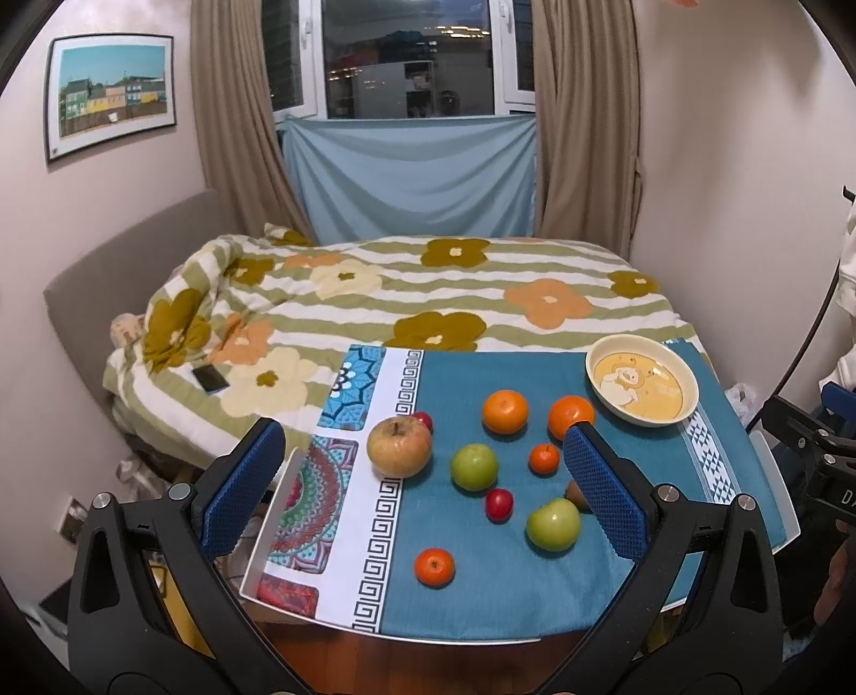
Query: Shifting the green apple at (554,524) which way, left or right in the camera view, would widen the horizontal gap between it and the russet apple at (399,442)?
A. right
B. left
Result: A
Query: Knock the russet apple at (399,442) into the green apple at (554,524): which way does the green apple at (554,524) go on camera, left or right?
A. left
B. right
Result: B
